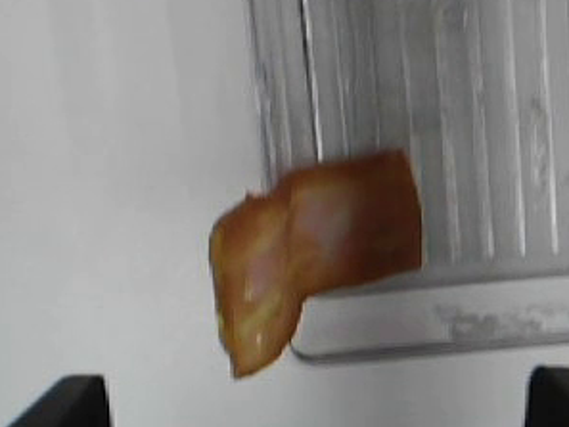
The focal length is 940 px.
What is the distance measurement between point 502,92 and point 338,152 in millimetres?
58

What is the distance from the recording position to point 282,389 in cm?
32.7

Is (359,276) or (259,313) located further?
(359,276)

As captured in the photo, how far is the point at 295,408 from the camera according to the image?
328 millimetres

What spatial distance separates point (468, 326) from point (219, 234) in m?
0.131

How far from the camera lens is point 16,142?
0.312 meters

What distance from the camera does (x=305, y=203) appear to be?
12.03 inches

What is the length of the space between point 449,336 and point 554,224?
5.2 centimetres

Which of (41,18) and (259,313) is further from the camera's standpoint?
(41,18)

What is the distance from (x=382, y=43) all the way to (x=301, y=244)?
7.1cm

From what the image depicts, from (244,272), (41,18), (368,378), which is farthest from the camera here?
(368,378)

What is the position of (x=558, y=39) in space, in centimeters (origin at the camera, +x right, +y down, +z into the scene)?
(9.0, -5.8, 30.8)

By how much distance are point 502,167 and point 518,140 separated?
1.0 cm

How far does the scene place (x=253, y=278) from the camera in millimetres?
238

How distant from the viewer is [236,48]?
30.8cm

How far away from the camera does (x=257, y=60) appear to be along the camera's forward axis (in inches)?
12.16

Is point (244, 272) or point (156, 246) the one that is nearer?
point (244, 272)

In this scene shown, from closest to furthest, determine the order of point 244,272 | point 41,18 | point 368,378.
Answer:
point 244,272
point 41,18
point 368,378

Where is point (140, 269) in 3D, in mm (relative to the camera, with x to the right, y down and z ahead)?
(-48, 19, 319)

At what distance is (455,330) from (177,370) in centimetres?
9.6

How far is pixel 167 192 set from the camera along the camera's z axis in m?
0.315

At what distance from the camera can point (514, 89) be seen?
311mm

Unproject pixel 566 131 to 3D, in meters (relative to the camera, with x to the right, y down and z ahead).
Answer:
(0.094, -0.028, 0.313)
